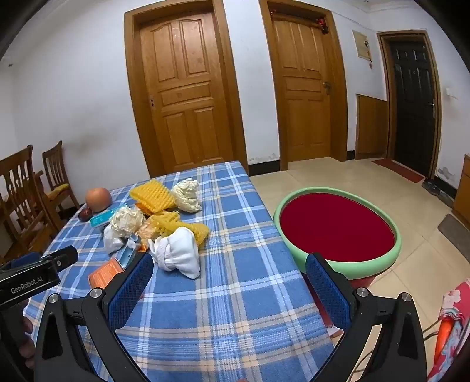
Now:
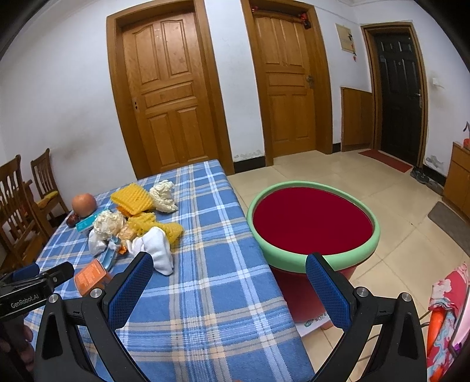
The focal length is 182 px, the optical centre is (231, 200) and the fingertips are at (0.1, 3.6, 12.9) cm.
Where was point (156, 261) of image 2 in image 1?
[182, 263]
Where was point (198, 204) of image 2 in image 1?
[222, 205]
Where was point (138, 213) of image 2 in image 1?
[160, 211]
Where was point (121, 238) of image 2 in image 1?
[140, 236]
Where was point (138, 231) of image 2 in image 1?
[161, 230]
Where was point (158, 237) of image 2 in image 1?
[187, 238]
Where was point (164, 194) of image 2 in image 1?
[188, 193]
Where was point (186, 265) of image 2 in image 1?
[214, 268]
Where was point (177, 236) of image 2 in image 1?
[204, 237]
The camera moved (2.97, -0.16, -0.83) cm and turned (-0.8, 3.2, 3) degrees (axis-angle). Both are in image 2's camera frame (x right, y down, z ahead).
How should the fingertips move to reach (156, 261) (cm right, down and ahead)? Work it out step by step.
Match in image 1: (182, 263)
Lens distortion: too large to triangulate
Depth ≈ 20.1 cm
Right of the camera ≈ -9.2 cm
Down from the camera ≈ 7.4 cm
From the fingertips = (right, down, depth) - fingertips = (-9.2, 7.4, 20.1) - (0.1, 3.6, 12.9) = (-9.3, 3.8, 7.2) cm
Between the fingers? no
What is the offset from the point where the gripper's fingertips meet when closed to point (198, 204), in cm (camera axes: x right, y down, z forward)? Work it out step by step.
Match in image 1: (222, 205)
Lens distortion: too large to triangulate
Depth ≈ 34.6 cm
Right of the camera = (x - centre x) × depth / focal length = (198 - 231) × 34.6 / 182 = -6.3 cm
Down from the camera = (y - centre y) × depth / focal length = (204 - 200) × 34.6 / 182 = 0.8 cm
From the fingertips = (right, down, depth) - fingertips = (-6.3, 0.8, 34.6) - (0.1, 3.6, 12.9) = (-6.4, -2.8, 21.7) cm
Between the fingers? no
